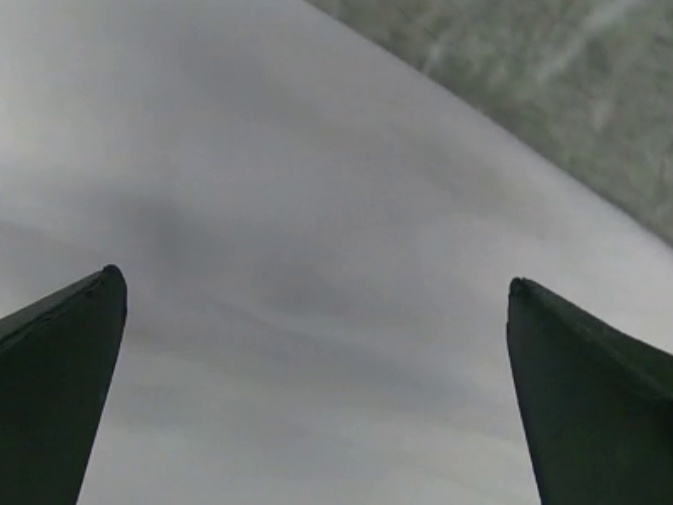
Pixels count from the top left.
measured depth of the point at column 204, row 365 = 224 mm
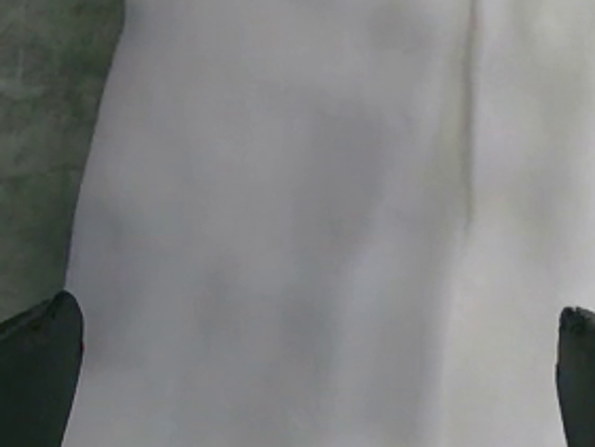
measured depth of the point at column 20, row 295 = 188 mm
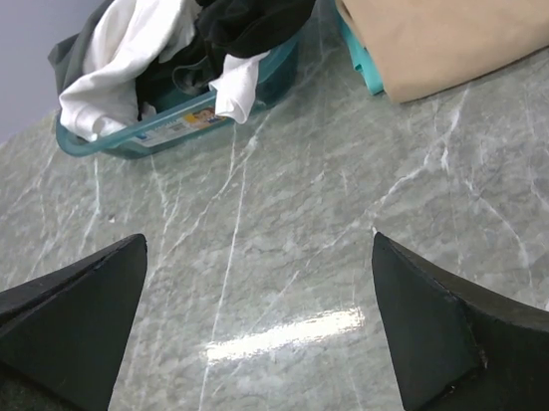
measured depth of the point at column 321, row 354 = 354 mm
